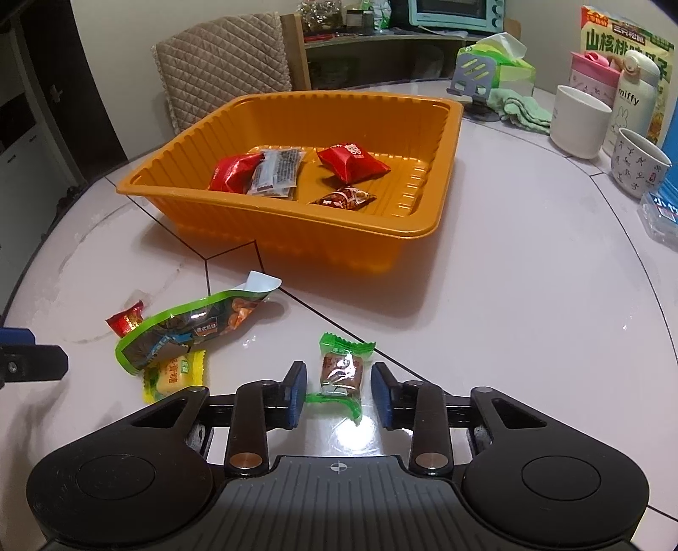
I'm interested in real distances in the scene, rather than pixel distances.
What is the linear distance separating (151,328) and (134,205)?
26.3 cm

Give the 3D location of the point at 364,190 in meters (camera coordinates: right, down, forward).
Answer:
(0.023, -0.093, 0.278)

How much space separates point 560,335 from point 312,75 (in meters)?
1.292

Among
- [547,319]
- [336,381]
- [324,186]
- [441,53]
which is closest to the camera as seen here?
[336,381]

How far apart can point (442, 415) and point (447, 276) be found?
0.155m

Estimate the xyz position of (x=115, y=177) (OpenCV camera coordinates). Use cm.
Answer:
(-37.1, -19.2, 40.6)

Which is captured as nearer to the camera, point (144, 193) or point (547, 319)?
point (547, 319)

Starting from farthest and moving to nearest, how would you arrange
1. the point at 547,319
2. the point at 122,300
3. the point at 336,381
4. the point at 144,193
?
the point at 122,300 → the point at 144,193 → the point at 547,319 → the point at 336,381

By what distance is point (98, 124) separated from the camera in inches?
71.76

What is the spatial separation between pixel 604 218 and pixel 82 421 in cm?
50.9

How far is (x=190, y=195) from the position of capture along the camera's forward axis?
0.192 m

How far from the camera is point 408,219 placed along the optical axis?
0.502 ft

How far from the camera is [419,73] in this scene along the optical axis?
1.030 meters

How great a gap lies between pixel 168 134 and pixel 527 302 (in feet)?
4.653

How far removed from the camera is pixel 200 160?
0.985 ft

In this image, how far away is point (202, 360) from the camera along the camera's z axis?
0.181 meters

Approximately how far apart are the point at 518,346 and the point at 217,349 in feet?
0.637

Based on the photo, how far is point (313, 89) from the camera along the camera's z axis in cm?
107.4

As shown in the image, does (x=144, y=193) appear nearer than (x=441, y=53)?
Yes

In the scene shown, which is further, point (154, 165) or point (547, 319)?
point (154, 165)

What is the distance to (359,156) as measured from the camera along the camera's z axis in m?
0.270

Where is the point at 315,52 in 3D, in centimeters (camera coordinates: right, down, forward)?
(-9.7, -97.4, 100.8)

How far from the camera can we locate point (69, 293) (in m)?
0.250
